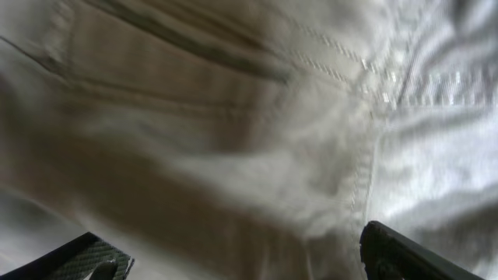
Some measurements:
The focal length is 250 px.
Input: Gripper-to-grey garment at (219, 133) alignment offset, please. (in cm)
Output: left: 1.2 centimeters, up: 2.9 centimeters
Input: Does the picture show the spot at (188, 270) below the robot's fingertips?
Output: yes
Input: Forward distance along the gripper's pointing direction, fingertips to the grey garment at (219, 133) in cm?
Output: 2.4 centimeters
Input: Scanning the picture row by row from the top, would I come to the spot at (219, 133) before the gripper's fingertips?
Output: yes
